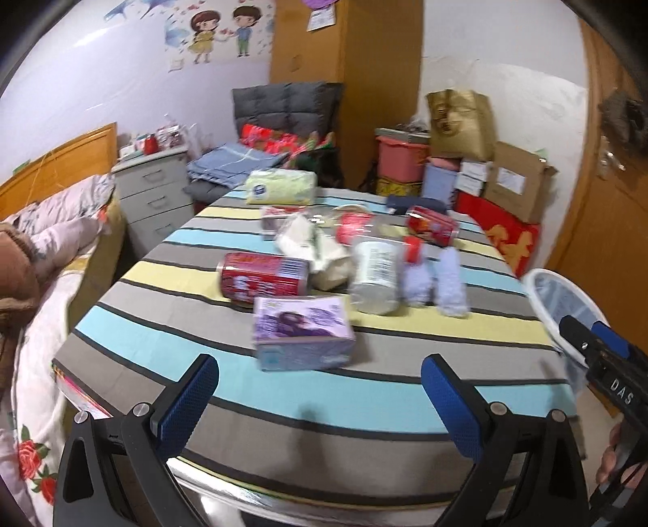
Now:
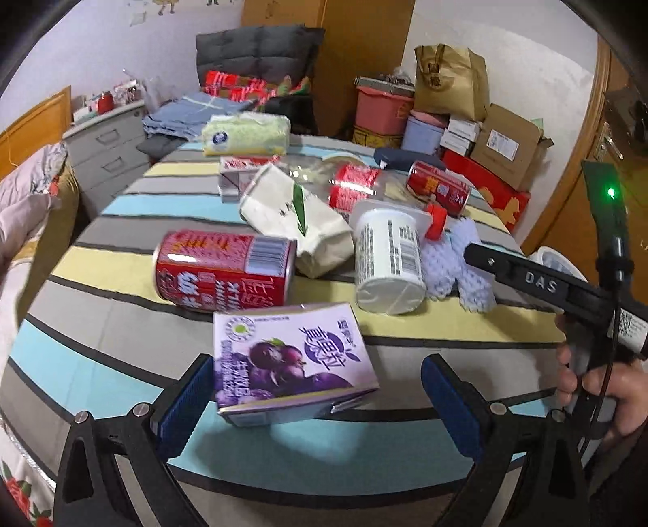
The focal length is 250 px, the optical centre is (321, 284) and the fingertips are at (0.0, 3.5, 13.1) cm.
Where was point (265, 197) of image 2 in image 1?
[292, 235]
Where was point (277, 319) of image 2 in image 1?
[295, 301]
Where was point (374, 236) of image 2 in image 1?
[363, 259]
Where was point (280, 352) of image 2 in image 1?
[294, 317]
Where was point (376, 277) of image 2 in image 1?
[360, 282]
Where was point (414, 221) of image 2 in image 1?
[395, 248]
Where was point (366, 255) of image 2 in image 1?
[356, 270]
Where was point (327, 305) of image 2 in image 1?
[326, 296]
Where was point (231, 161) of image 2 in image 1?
[270, 210]
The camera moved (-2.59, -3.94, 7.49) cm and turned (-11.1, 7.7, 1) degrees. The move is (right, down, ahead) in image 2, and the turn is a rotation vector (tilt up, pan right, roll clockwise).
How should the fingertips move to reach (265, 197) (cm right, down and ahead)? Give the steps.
In image 1: (292, 235)
Lens distortion: too large to triangulate
Depth by eye ≈ 17.3 cm
Right of the camera ≈ -4.1 cm
Down from the camera ≈ -6.4 cm
Offset = (right, down, depth) - fingertips = (-4.1, -6.4, 17.3) - (0.0, 3.5, 13.1) = (-4.1, -9.9, 4.2) cm
Would closing now pinch that exact spot? no
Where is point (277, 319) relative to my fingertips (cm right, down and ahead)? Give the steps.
In image 1: (295, 301)
Lens distortion: small
Without the rotation = (295, 301) rotated by (11.1, -7.7, -1) degrees = (260, 253)
Disparity in y = 253 - 319 = -66 px
Pixels from centre = 253 - 284 = -31 px
Depth = (focal length · move down - pixels from centre · move ahead) / disparity = (250 · (-3.94) - (-31) · 7.49) / (-66) = (-985 - (-232.19)) / (-66) = -752.81 / (-66) = 11.4 cm
Right of the camera = (x - centre x) · depth / focal length = (277 - 321) · 11.4 / 250 = -2.0 cm
Down from the camera = (y - centre y) · depth / focal length = (319 - 284) · 11.4 / 250 = 1.6 cm
Offset = (right, down, depth) - fingertips = (-2.0, 1.6, 11.4) - (0.0, 3.5, 13.1) = (-2.0, -1.9, -1.7) cm
Would closing now pinch that exact spot? no
